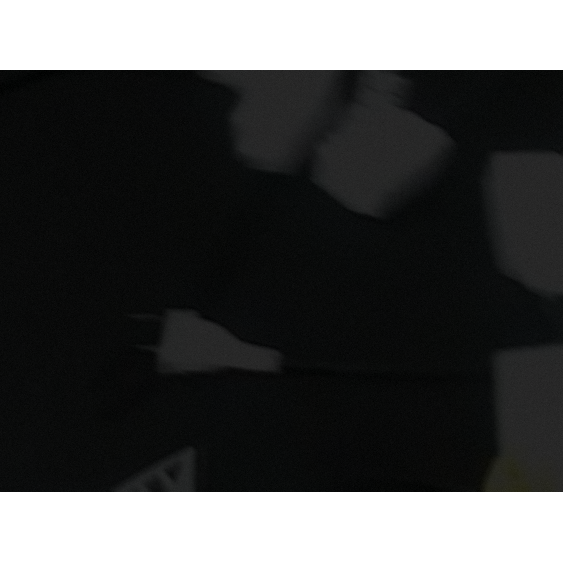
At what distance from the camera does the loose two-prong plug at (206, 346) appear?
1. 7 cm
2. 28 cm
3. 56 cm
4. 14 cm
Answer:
2. 28 cm
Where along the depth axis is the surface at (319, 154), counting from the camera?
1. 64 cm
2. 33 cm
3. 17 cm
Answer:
2. 33 cm
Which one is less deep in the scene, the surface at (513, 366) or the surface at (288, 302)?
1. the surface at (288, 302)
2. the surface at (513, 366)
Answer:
2. the surface at (513, 366)
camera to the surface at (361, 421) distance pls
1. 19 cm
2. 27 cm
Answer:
2. 27 cm
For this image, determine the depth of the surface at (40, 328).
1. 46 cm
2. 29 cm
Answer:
2. 29 cm
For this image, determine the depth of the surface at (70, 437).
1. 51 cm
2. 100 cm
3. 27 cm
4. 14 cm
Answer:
3. 27 cm
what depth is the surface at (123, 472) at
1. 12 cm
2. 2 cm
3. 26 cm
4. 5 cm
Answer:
3. 26 cm
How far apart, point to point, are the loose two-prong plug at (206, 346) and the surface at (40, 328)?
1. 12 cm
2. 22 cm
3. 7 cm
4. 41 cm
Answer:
3. 7 cm
